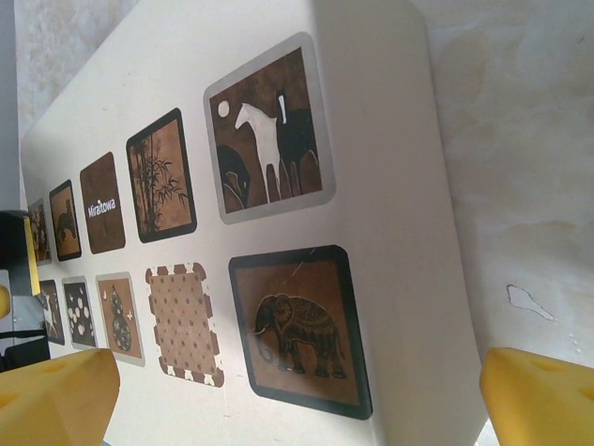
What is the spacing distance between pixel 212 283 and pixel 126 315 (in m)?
0.07

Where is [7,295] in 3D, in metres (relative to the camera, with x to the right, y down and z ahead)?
(-0.138, 0.035, 0.175)

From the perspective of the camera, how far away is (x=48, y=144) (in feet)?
0.66

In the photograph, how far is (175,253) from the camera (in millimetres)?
124

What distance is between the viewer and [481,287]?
0.14 metres

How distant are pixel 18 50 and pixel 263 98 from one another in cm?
60.0

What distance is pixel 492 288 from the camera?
13.8 cm

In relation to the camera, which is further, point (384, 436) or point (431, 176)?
point (431, 176)

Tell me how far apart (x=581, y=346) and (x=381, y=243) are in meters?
0.09

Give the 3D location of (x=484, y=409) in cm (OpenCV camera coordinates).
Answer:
(6.8, 6.8, 13.2)

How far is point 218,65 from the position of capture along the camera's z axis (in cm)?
10.1

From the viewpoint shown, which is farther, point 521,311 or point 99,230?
point 99,230

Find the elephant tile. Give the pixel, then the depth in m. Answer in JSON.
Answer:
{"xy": [297, 327], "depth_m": 0.089}

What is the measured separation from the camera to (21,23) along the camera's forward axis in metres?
0.49

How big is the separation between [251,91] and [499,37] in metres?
0.10

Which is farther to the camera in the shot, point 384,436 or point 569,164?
point 569,164

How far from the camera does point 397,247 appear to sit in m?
0.10

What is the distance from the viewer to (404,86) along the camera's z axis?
116 mm
